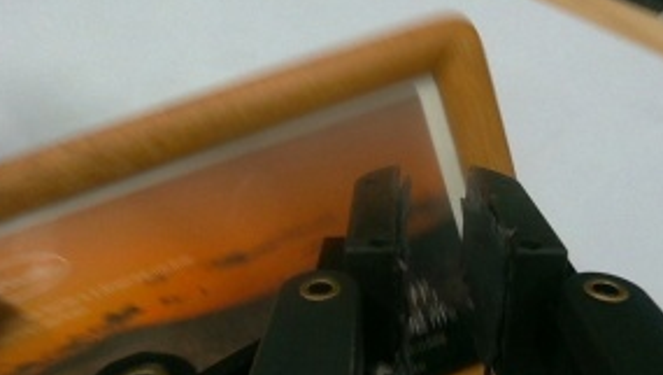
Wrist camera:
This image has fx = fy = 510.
For this image, determine the depth of the spot at pixel column 117, row 57.

Roughly 33.7 cm.

Is the spot at pixel column 464, row 164 or the spot at pixel column 177, row 85 the nearer one?

The spot at pixel column 464, row 164, it seems.

Which of these is closer to the viewer: the spot at pixel column 47, row 89 or the spot at pixel column 94, row 303?

The spot at pixel column 94, row 303 is nearer the lens.

Find the depth of the spot at pixel column 561, row 336.

That's 7.0 cm.

How far away does the spot at pixel column 492, row 182 sit from the point where this was shot?

The camera is 9.5 cm from the spot at pixel column 492, row 182.

